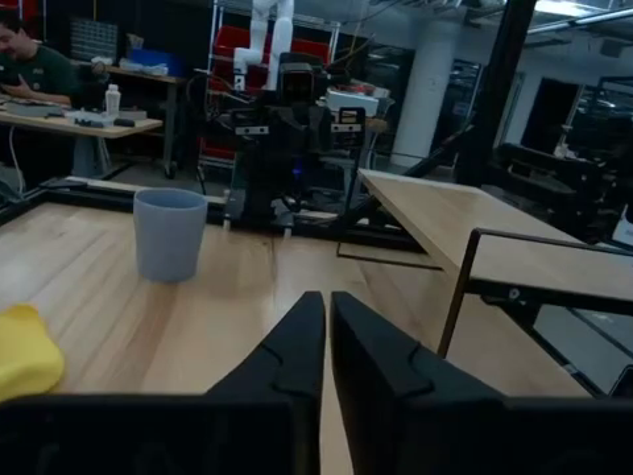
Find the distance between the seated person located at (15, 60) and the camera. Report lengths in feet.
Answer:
7.6
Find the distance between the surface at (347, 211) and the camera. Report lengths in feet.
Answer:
2.7
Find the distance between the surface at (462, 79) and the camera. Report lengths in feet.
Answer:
14.3
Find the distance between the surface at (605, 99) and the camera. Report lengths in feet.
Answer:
14.0
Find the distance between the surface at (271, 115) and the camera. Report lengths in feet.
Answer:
1.9
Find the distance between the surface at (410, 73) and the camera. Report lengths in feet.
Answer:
14.3
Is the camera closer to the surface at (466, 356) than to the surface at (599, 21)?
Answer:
yes
